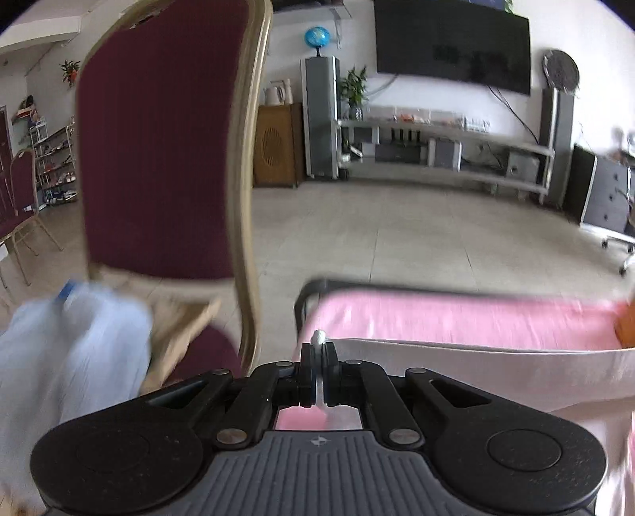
Q: Which of the long low shelf at (445, 159) or pixel (241, 409) is the shorter distance from the camera?
A: pixel (241, 409)
Q: What is the distance between the camera and the pink cloth at (457, 322) in inches?
A: 15.9
Q: Looking at this photo, is pixel (181, 125) farther from the camera than pixel (334, 39)? Return a boolean.
A: False
Q: How far does pixel (521, 290) lie from the point of view of this shot in inches?
A: 40.2
Q: Out of pixel (174, 104) and pixel (357, 159), which one is the farther away?
A: pixel (357, 159)
Q: Determine whether pixel (329, 181) is positioned at a distance of less than 100 inches from the camera. Return a boolean.
A: True
Q: What's the straight distance from the pink cloth at (457, 322) over to the long low shelf at (445, 159) in inches?
A: 70.3
Q: How far is pixel (329, 181) from pixel (357, 159) in inches?
A: 11.1
